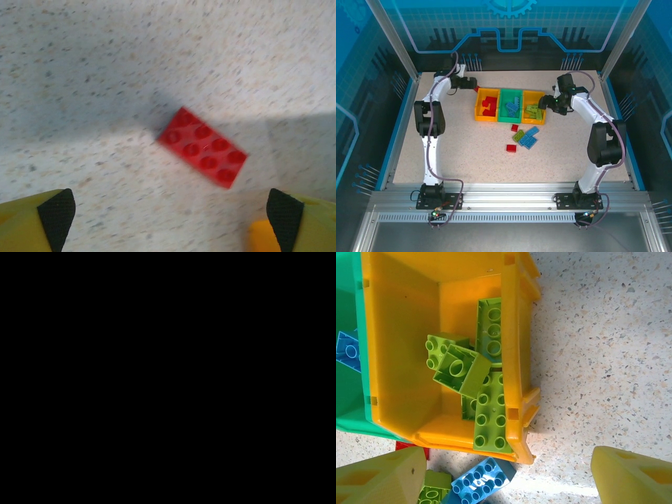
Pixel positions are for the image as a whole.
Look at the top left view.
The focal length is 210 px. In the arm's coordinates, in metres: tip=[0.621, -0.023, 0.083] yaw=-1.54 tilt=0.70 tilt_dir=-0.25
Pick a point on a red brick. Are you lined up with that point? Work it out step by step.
Red brick: pixel (203, 146)
Going straight down, the gripper lands at: (152, 186)
Gap right in the picture ≈ 0.036 m
Gap up in the picture ≈ 0.029 m
Picture right, in the arm's axes = (cos(yaw), sin(yaw)) = (cos(-1.54), sin(-1.54)) = (0.031, -1.000)
Picture up, in the arm's axes = (-sin(yaw), cos(yaw)) = (1.000, 0.031)
Move = gap right × picture right + gap up × picture up = 0.036 × (0.031, -1.000) + 0.029 × (1.000, 0.031) = (0.030, -0.035) m
Target = tip + move = (0.621, -0.023) + (0.030, -0.035) = (0.651, -0.058) m
Length of the move = √(0.030² + (-0.035)²) = 0.046 m
Lined up (within 0.02 m)? 0.046 ≥ 0.02, so no
